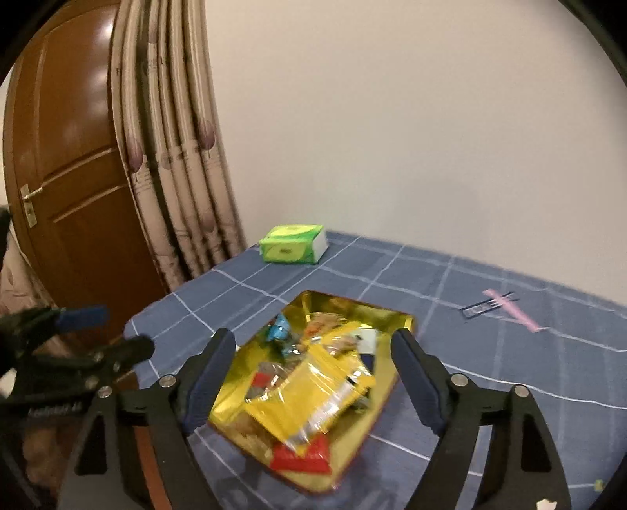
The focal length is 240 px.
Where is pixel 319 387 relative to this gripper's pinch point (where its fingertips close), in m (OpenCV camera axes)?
(0.005, 0.076, 0.078)

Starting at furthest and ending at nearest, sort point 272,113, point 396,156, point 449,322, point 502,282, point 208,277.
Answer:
point 272,113 > point 208,277 > point 396,156 > point 502,282 > point 449,322

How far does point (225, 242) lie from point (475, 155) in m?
0.97

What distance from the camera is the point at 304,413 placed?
18.9cm

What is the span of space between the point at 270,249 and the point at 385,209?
0.29m

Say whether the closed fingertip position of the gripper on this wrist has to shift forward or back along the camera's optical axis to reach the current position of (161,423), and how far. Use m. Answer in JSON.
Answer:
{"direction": "back", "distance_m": 0.079}

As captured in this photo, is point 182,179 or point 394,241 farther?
point 182,179

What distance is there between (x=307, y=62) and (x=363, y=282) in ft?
1.95

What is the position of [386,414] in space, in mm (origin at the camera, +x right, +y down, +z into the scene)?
(81, 162, 220)

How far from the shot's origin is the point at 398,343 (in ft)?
0.34

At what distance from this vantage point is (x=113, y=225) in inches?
26.89

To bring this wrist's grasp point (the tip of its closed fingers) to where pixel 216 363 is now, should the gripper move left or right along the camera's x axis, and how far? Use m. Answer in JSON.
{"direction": "left", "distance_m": 0.040}

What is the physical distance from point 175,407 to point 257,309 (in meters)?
0.36

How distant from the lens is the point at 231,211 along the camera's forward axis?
39.09 inches

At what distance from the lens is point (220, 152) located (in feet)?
2.88

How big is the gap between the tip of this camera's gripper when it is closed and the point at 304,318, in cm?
24.5

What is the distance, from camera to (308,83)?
0.52 meters

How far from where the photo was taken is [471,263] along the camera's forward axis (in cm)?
44.3

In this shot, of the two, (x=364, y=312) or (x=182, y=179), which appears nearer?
(x=364, y=312)

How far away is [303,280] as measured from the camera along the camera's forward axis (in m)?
0.49

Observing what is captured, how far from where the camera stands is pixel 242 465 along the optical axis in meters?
0.18

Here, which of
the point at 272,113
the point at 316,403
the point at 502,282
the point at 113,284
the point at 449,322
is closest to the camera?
the point at 316,403

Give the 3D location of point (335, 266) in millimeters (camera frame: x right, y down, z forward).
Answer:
(49, -1, 516)

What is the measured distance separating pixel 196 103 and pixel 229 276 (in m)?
0.77

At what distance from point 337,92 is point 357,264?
42.9 centimetres

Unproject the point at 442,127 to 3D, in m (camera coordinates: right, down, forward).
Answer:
(0.266, -0.285, 0.381)

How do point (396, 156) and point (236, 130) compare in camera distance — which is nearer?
point (396, 156)
